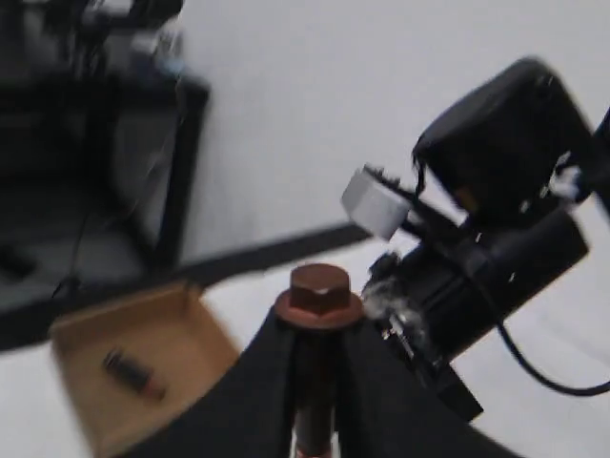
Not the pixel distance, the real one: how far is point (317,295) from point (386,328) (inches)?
About 7.0 in apart.

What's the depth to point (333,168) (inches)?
Close to 37.9 in.

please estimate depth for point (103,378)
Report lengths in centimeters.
43.8 cm.

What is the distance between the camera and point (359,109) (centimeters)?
89.5 cm, roughly.

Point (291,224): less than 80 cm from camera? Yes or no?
No.

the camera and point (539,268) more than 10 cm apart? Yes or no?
Yes.

